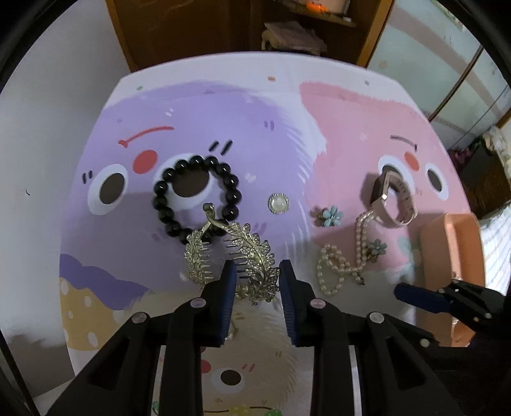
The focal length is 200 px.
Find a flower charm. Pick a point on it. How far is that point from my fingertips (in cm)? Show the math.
Where the fingertips would meet: pixel (253, 268), depth ≈ 13.1 cm
Flower charm: pixel (332, 217), depth ≈ 17.5 cm
Forward = object depth − fingertip depth = 17.5 − 13.1 = 4.4 cm
Right of the fingertips ≈ 7.4 cm
Down from the fingertips ≈ -3.5 cm
Total distance = √(forward² + right² + down²) = √(4.4² + 7.4² + (-3.5)²) = 9.3 cm
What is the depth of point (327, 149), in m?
0.212
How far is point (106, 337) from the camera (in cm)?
13.2
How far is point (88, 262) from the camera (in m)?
0.156
